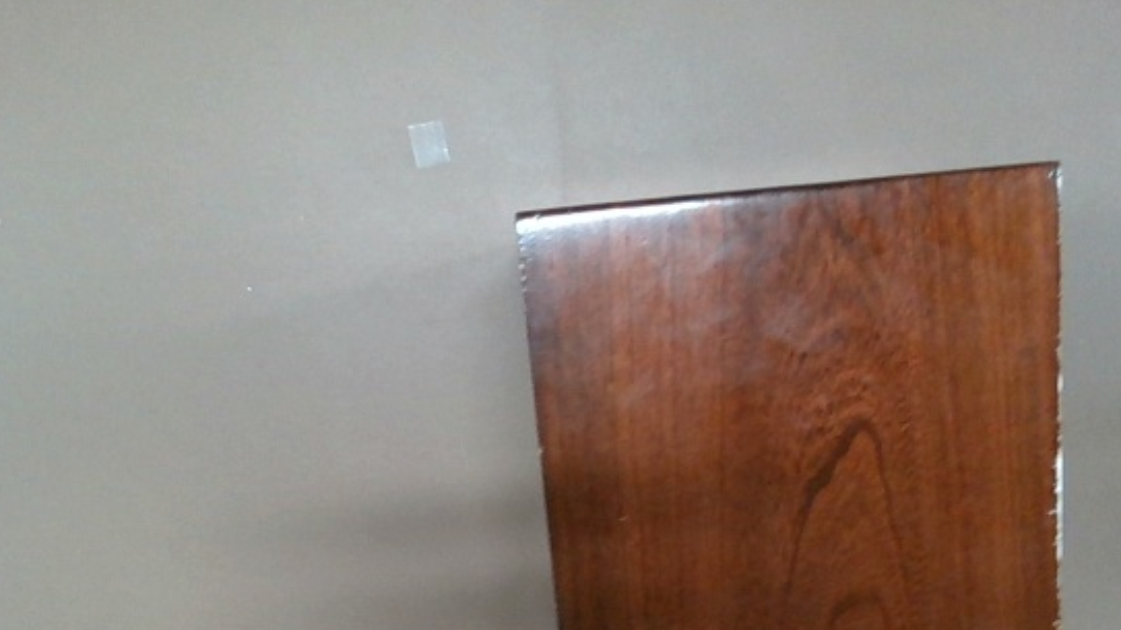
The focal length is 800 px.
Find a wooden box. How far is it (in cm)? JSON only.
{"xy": [806, 511], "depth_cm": 39.3}
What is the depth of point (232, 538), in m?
0.607
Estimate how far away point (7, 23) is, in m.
0.548
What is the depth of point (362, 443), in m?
0.598
